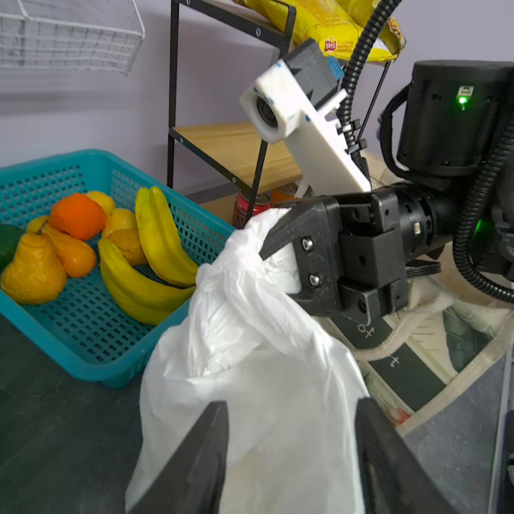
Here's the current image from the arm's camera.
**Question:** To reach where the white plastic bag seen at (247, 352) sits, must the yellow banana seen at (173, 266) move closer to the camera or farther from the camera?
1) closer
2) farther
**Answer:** 1)

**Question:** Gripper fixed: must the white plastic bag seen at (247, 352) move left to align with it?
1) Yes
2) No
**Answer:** 2)

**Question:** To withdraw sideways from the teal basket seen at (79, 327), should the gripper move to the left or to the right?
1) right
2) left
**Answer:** 1)

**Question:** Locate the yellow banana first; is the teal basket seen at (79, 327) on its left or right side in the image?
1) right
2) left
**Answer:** 2)

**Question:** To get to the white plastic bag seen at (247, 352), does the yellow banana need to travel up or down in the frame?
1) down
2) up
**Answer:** 1)

